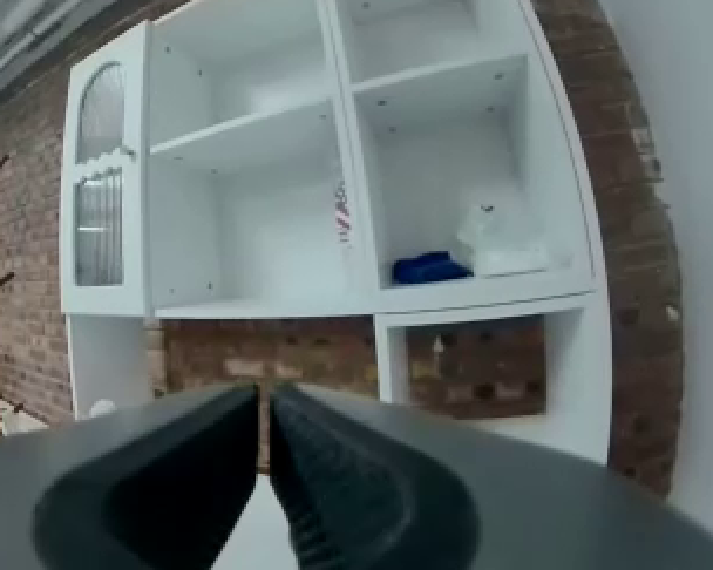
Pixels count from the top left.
Question: does the surface at column 259, row 134 sit further than 23 cm away from the lens
Answer: yes

Question: Say how far the surface at column 209, row 306 is from the surface at column 561, row 216. In cm, please. Tell me briefly.
Answer: 57.7 cm

Question: If I'm looking through this camera, how far away is the surface at column 120, row 127? In cm, please. Tell me briefly.
Answer: I'd estimate 57.1 cm.

Question: From the camera, how far is the surface at column 549, row 282? In cm, please. Tell me briefly.
Answer: Roughly 44.4 cm.

Question: What's the straight distance from the surface at column 259, row 134 over to the surface at column 388, row 15? In cm, please. Tell me briefly.
Answer: Close to 44.0 cm.

Question: Tell me if the surface at column 395, row 442 is nearer to the camera than 6 cm.
Answer: no

